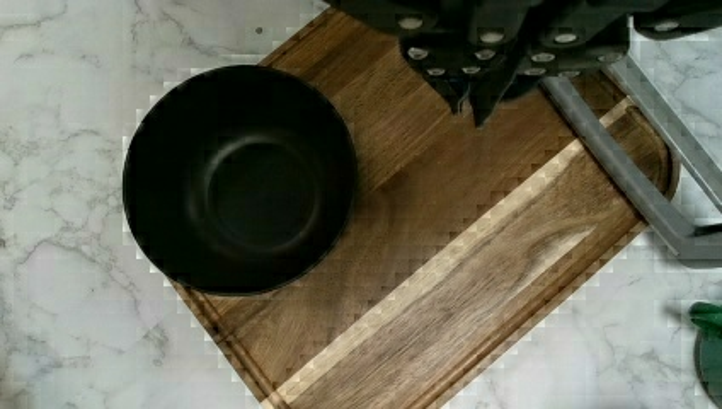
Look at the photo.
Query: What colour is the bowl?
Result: Black
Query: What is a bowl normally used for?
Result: Holding food or liquids
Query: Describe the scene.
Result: A round black bowl sits partly on a wooden board, which lies at an angle on a white marble-patterned surface. Black gripper fingers with metal fasteners reach in from the top. A grey frame-like object lies over the board's right end, and part of a green object shows at the right edge.
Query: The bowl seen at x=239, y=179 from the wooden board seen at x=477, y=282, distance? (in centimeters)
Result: 21.4 cm
